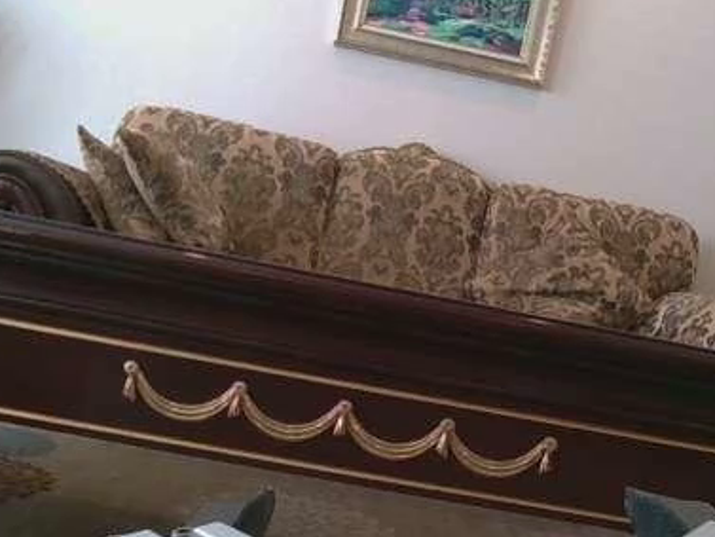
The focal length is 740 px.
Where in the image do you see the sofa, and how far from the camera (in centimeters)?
(389,222), 252.1 centimeters

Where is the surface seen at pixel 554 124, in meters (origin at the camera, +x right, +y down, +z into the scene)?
(0.753, -0.549, 2.833)

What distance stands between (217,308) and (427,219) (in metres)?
1.828

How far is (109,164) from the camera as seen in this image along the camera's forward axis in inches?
82.66

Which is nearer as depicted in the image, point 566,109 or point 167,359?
point 167,359

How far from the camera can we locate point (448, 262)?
8.199 ft

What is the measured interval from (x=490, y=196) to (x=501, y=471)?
191.4cm

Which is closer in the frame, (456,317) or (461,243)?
(456,317)

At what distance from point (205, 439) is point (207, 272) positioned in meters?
0.173

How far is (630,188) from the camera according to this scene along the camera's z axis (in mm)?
2816

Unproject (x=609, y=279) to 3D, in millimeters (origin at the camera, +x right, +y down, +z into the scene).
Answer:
(801, 35, 2310)

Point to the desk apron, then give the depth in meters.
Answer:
(340,424), 0.757 meters

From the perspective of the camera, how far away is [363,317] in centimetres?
74.0

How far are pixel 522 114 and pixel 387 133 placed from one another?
0.517 metres

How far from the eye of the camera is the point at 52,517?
4.292 ft

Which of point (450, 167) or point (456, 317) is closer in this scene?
point (456, 317)

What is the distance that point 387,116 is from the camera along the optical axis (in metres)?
2.852

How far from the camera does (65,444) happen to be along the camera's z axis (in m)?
1.730

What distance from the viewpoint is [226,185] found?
2506mm
